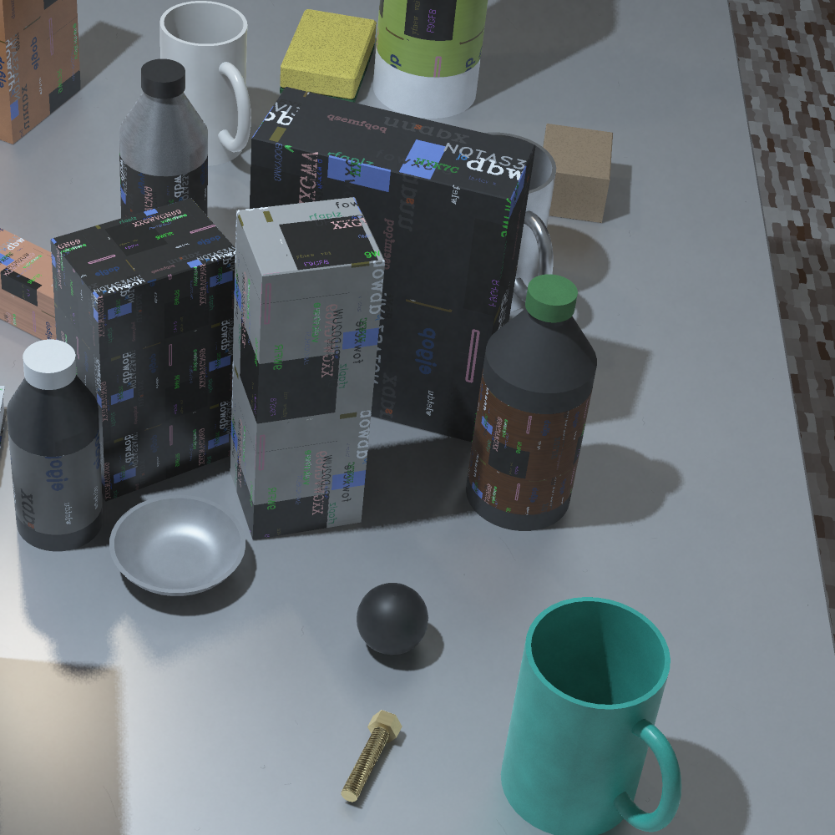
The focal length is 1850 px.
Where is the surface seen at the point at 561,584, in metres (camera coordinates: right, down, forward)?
(0.090, 0.105, 1.162)

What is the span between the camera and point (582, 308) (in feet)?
4.492

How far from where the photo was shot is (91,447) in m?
1.106

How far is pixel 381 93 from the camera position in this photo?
5.075 feet

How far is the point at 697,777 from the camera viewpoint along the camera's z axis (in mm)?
1059

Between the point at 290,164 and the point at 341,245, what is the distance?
11.7 centimetres

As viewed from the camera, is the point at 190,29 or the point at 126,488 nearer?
the point at 126,488

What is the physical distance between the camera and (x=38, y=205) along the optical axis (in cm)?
140.5

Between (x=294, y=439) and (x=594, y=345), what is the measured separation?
307mm

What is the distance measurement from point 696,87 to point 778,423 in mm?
433

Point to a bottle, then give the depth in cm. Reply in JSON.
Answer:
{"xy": [55, 451], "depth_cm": 108.9}

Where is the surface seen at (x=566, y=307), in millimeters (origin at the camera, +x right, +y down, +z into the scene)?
(88, -65, 1096)

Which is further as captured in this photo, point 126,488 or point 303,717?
point 126,488

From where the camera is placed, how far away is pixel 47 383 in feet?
3.504

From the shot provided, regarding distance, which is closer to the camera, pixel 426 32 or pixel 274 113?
pixel 274 113

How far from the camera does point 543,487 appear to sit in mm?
1168

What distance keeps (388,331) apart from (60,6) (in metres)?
0.445

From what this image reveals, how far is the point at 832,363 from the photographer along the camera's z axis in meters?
2.615
